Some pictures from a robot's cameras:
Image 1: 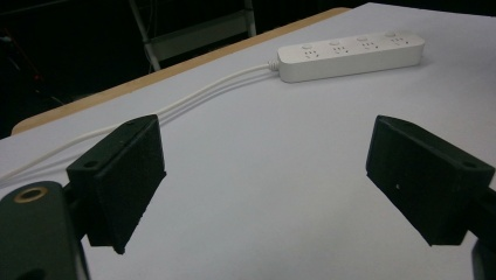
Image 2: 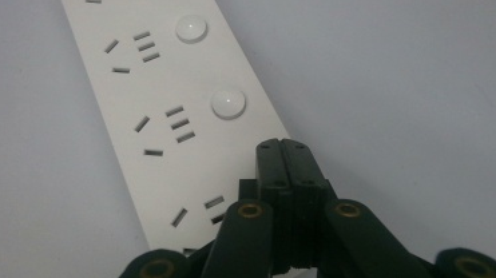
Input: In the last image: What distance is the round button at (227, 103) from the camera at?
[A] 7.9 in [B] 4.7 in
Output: [B]
